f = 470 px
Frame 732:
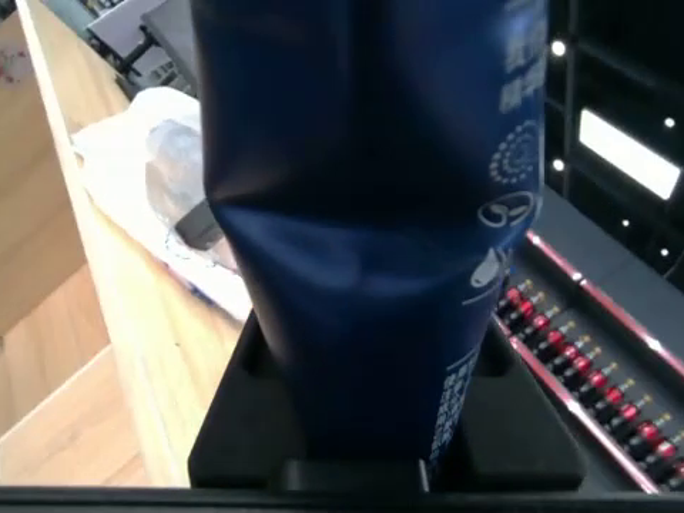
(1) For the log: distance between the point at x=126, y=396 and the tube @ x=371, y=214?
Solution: 32.1 centimeters
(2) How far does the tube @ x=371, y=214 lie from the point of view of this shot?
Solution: 5.1 centimeters
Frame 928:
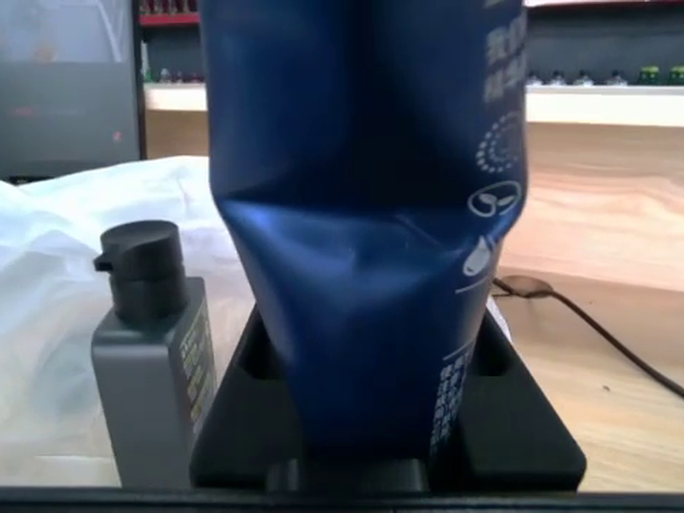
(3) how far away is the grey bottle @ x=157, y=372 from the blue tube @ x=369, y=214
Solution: 16.0 centimeters
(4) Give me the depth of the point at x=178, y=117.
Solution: 47.3 centimeters
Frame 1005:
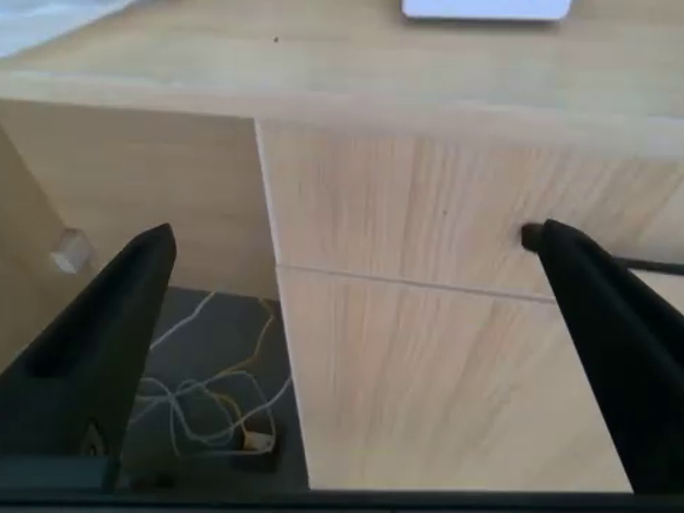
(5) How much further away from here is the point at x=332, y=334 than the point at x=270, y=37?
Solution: 15.3 centimeters
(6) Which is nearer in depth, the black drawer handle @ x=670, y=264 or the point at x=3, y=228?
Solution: the black drawer handle @ x=670, y=264
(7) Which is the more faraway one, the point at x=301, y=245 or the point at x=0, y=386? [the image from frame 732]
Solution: the point at x=0, y=386
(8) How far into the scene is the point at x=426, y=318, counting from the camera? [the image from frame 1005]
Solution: 40.2 centimeters
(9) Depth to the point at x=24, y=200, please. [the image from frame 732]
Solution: 101.1 centimeters
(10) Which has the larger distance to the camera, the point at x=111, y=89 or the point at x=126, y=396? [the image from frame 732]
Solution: the point at x=111, y=89
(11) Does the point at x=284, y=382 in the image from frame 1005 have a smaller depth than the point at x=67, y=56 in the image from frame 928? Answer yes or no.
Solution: no
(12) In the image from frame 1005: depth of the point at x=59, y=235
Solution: 117.6 centimeters
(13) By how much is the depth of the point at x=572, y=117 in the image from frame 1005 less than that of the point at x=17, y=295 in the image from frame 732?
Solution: 88.2 centimeters
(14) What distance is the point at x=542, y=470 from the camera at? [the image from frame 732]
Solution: 6.5 centimeters
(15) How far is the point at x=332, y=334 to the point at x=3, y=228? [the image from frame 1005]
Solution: 93.5 centimeters
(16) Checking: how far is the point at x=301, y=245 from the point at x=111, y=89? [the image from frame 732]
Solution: 100.1 centimeters
